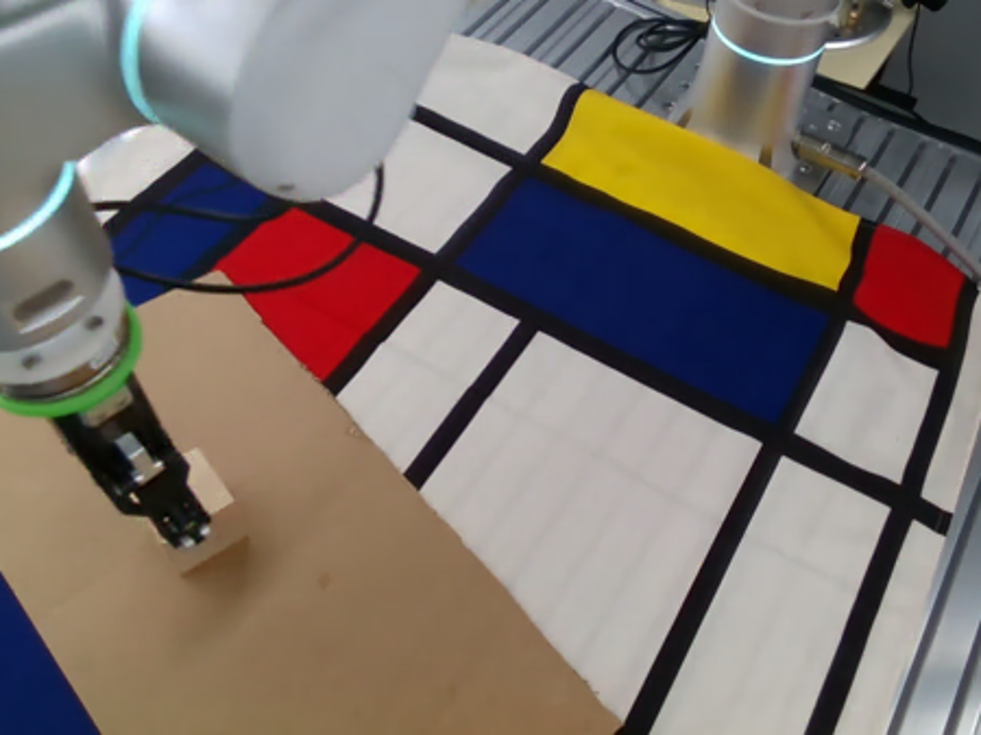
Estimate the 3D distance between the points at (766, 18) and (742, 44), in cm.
4.2
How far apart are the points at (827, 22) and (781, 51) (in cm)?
5.2
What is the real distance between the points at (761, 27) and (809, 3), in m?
0.052
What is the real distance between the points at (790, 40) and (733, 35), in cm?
6.0
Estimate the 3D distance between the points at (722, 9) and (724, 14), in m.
0.007
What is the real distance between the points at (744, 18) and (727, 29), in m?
0.031
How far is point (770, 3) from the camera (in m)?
0.969
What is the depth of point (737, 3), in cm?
99.4
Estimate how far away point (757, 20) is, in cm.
98.9
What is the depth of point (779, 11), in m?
0.973
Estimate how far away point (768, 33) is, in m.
0.994
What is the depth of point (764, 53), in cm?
101.3
